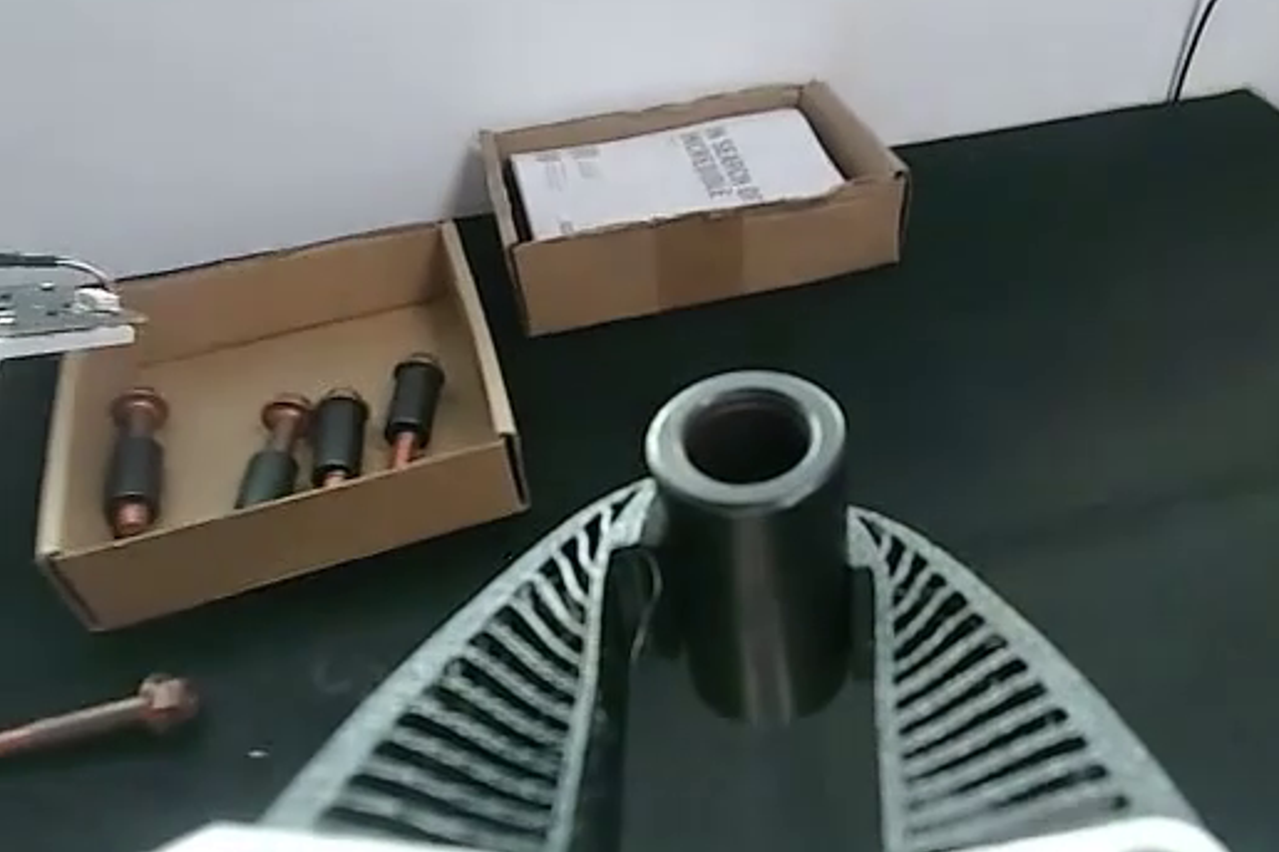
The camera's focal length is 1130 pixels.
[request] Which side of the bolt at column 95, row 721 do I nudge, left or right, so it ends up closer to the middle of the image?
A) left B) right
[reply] A)
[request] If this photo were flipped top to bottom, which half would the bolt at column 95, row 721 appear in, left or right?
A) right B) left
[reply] B)
